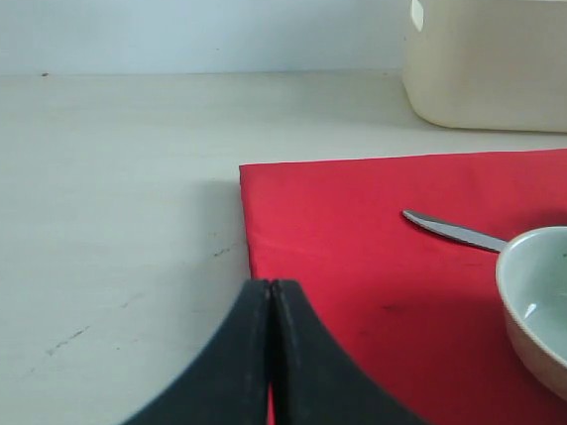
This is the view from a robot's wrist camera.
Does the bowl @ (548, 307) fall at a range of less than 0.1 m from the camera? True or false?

false

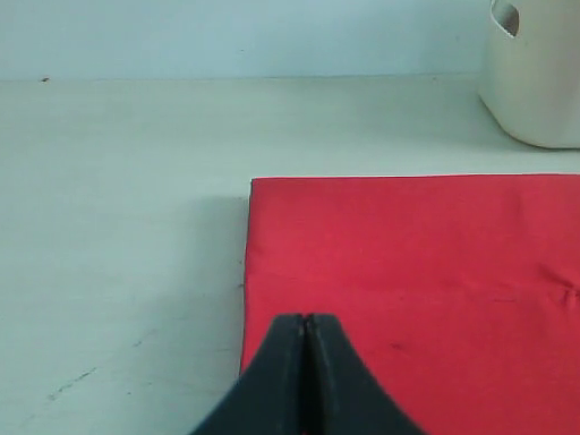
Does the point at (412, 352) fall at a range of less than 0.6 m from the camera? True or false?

true

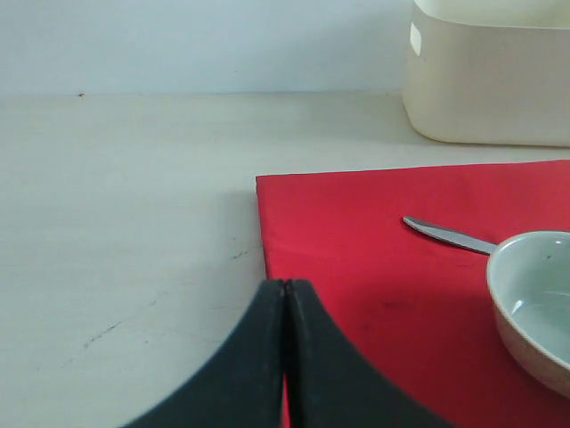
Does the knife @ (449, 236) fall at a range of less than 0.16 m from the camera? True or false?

false

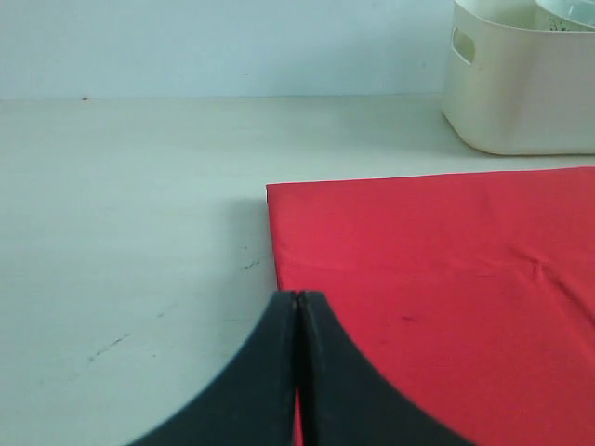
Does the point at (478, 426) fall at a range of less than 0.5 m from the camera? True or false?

true

